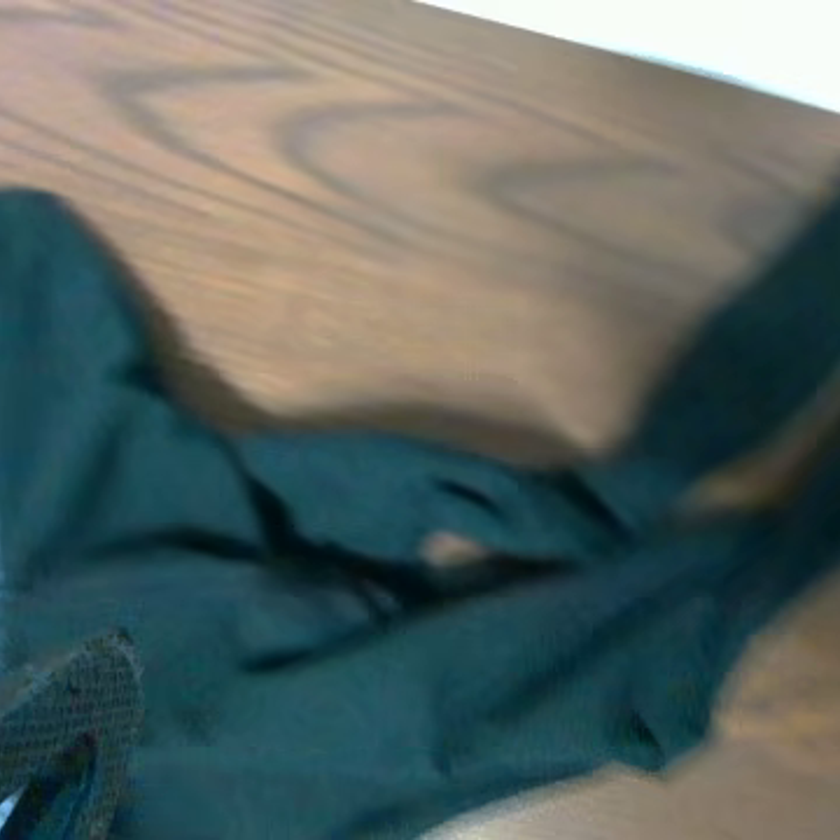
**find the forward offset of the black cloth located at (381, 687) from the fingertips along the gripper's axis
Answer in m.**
0.163 meters

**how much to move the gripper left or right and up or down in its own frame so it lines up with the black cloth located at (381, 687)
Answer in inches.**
left by 2.1 inches and down by 6.2 inches

